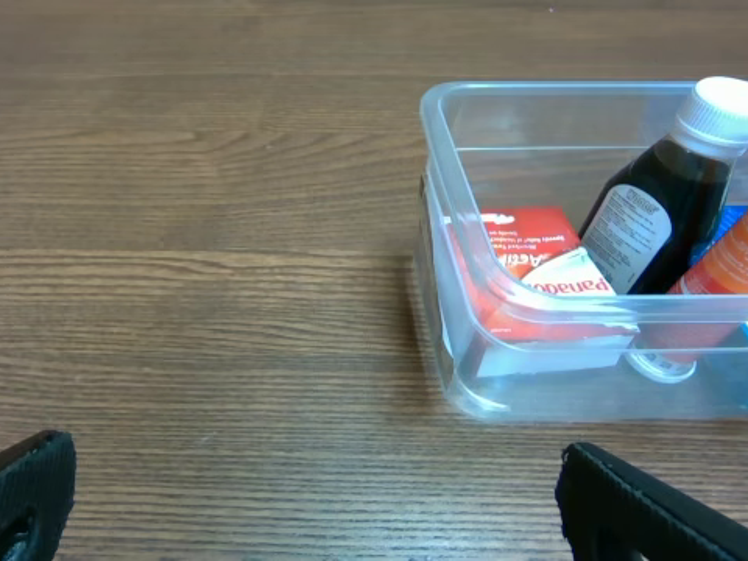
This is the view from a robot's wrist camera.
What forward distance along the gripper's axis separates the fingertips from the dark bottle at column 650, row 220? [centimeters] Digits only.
15
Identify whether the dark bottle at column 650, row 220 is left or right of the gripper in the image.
right
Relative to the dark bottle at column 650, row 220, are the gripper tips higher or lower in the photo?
lower
